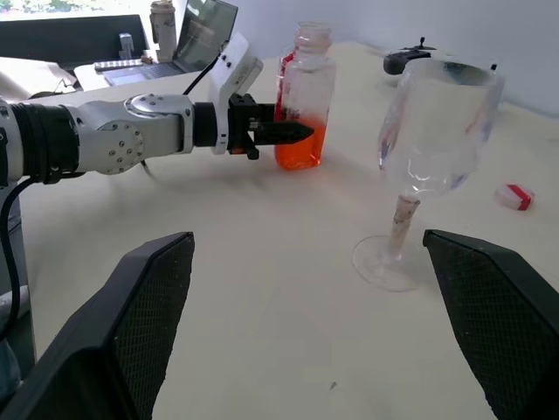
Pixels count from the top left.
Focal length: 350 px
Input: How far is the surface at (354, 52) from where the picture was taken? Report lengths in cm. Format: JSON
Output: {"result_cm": 82.9}
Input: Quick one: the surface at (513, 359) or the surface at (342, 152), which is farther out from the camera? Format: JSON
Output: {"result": "surface at (342, 152)"}
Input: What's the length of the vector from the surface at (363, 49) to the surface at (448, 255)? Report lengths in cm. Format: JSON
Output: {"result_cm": 87.1}
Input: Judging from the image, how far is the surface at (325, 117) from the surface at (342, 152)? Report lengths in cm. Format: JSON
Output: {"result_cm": 8.1}
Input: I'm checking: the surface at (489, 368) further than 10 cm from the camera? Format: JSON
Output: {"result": false}
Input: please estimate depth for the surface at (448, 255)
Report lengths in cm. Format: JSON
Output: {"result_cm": 9.0}
